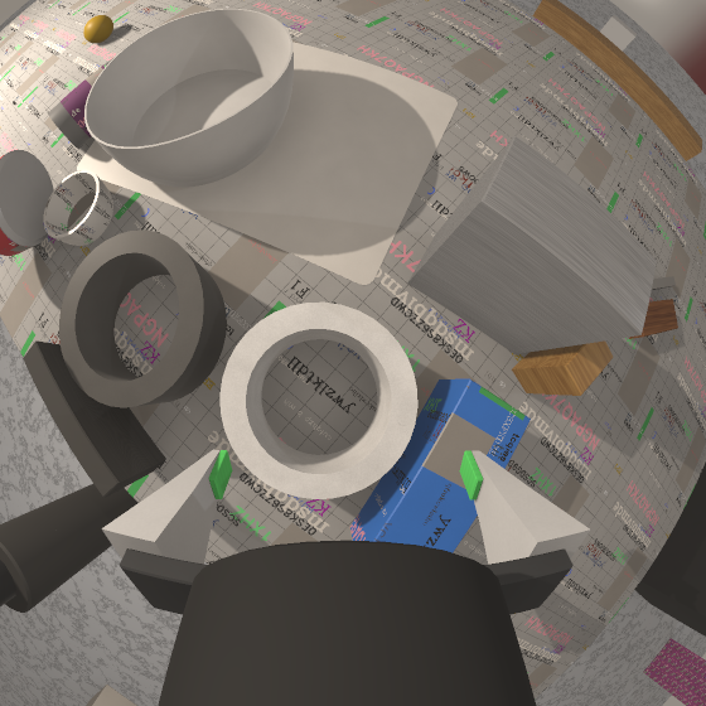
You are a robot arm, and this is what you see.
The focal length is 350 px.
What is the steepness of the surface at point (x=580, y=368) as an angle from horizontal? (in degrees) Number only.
0
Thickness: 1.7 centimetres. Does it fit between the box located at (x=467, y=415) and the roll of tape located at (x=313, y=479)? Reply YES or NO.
NO
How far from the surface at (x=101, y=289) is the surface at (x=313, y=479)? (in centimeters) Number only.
18.1
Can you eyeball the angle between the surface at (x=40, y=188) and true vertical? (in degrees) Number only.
0
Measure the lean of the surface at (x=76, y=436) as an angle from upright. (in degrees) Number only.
89
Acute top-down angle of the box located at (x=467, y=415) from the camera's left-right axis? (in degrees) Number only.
59
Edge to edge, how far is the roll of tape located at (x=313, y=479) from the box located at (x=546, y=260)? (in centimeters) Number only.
4.5
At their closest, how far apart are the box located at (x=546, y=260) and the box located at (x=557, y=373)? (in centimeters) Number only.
0.7
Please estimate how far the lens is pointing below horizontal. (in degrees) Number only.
83
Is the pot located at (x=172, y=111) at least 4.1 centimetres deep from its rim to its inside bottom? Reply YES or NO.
YES
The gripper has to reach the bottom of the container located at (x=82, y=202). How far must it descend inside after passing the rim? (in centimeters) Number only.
2.7
